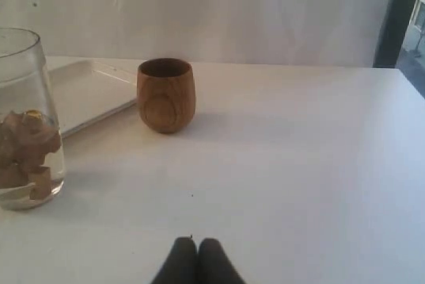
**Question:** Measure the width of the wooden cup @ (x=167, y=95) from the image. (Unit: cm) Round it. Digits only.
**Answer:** 7

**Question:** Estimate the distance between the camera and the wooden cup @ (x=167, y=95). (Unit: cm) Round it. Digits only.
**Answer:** 46

